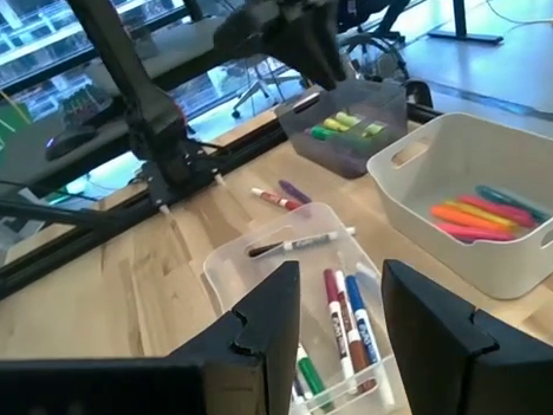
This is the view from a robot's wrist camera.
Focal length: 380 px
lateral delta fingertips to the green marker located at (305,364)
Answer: Around 1.4 cm left.
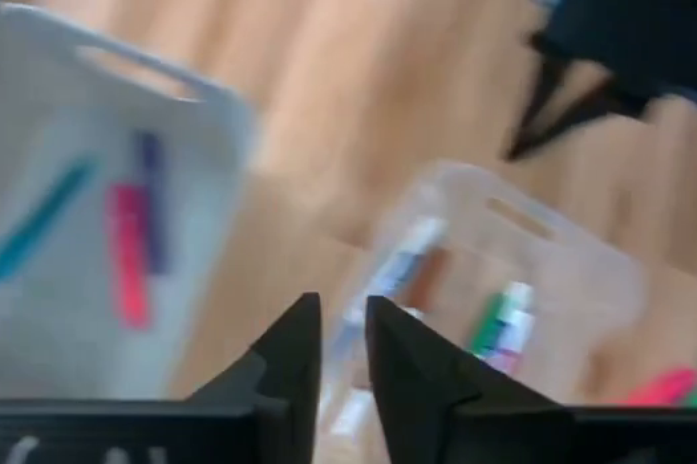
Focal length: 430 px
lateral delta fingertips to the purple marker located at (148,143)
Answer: Around 11.3 cm left.
